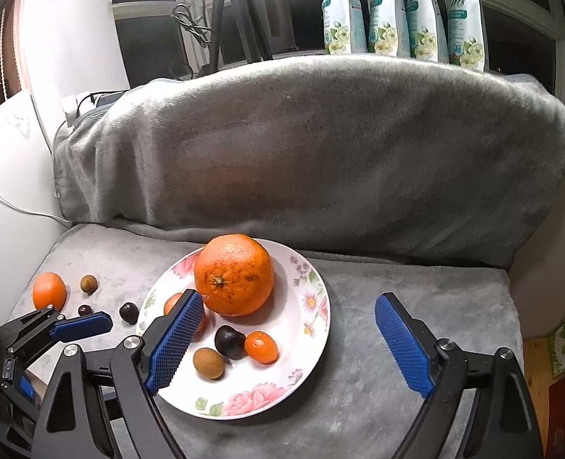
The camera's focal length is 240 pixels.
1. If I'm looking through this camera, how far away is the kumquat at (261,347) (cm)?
Approximately 16.9 centimetres.
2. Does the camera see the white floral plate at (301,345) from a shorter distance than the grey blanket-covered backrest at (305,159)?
yes
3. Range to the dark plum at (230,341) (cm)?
That's 17.6 centimetres.
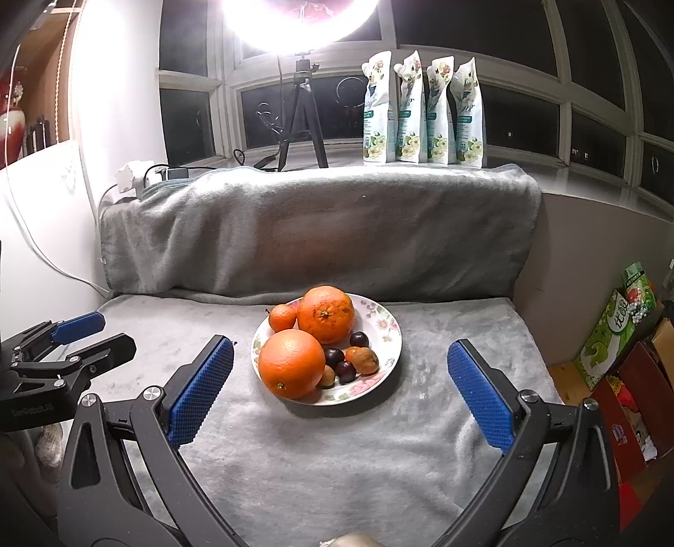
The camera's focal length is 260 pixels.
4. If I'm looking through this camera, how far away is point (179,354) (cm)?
Approximately 31.1 centimetres.
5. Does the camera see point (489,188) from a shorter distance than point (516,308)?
yes
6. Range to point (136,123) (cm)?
That's 46.3 centimetres.
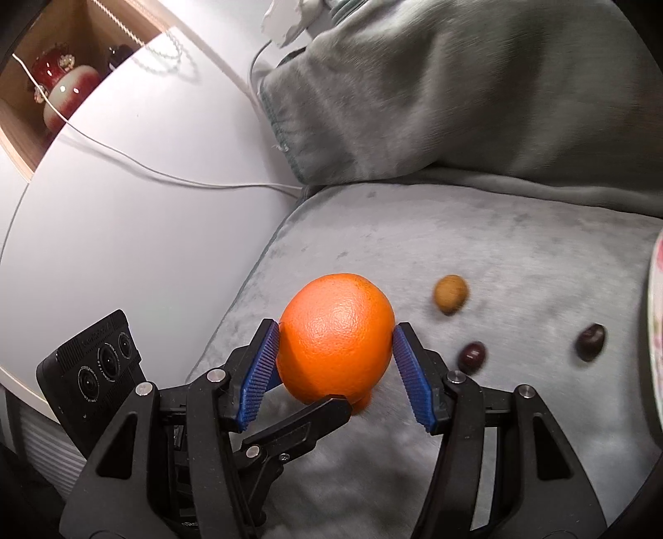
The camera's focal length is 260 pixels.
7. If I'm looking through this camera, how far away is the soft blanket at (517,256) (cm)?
Approximately 16.7 centimetres.
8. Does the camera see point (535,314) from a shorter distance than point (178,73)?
yes
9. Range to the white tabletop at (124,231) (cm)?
That's 25.3 centimetres.
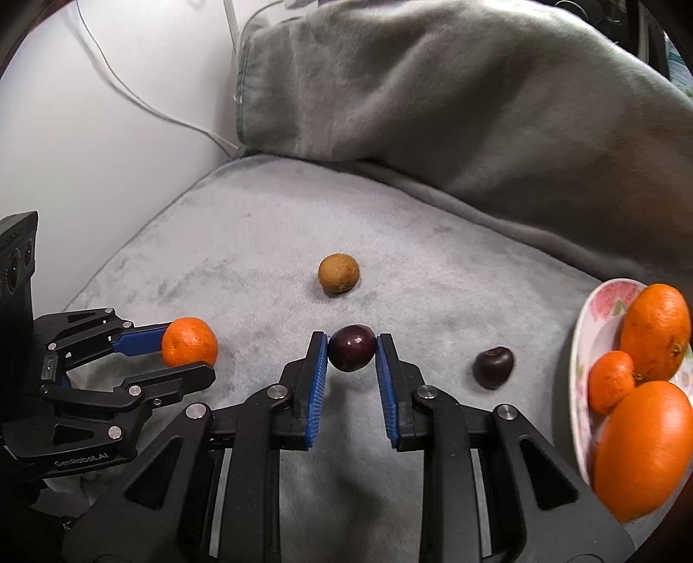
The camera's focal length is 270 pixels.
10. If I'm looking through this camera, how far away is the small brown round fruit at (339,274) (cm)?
Approximately 17.4 centimetres.
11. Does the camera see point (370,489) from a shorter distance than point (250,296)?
yes
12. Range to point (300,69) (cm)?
That's 23.1 centimetres.
